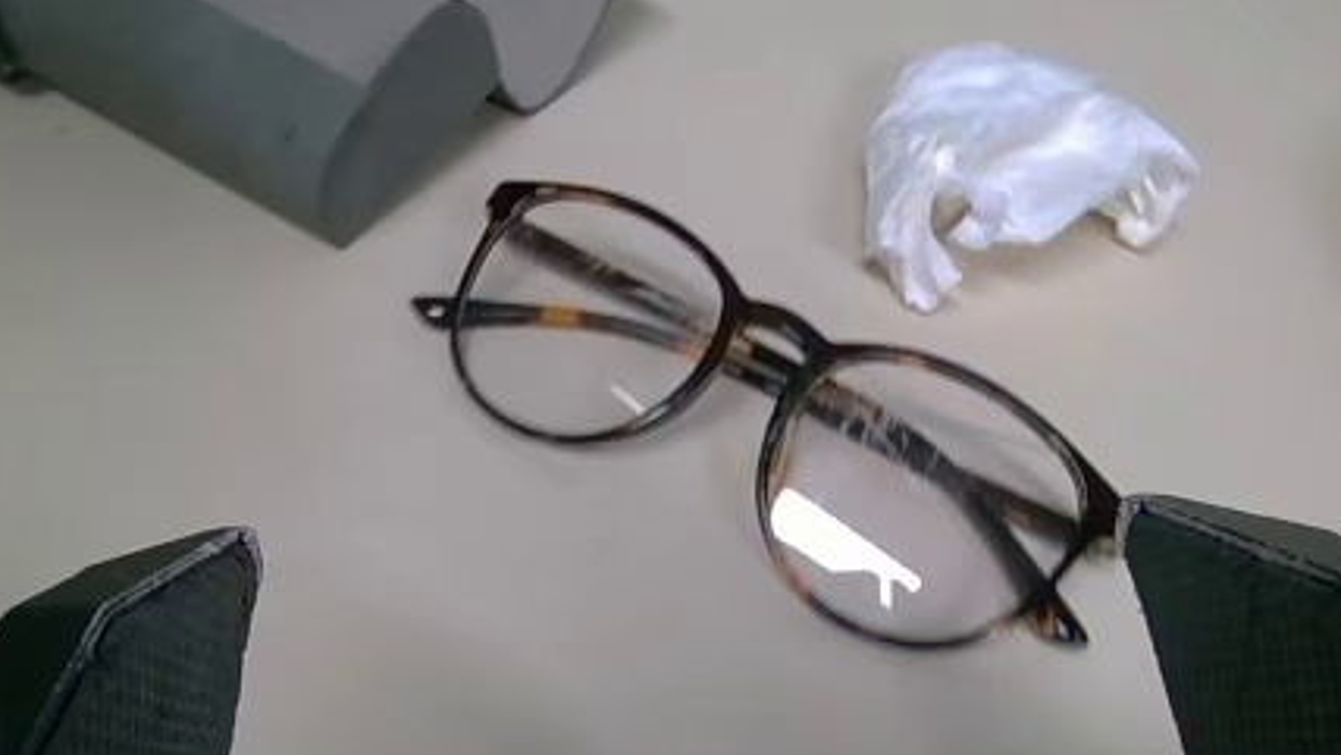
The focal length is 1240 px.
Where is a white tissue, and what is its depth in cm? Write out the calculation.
Location: (1007, 133)
Edges: (869, 201), (1148, 118)
Size in pixels = √((1148 - 869)² + (201 - 118)²) = 291 px
True size ≈ 6.7 cm
Distance from the camera = focal length · true size / size in pixels = 1240 · 6.7 / 291 = 28.5 cm
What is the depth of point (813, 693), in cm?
20.0
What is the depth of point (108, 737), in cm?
7.1
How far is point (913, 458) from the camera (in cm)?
23.6
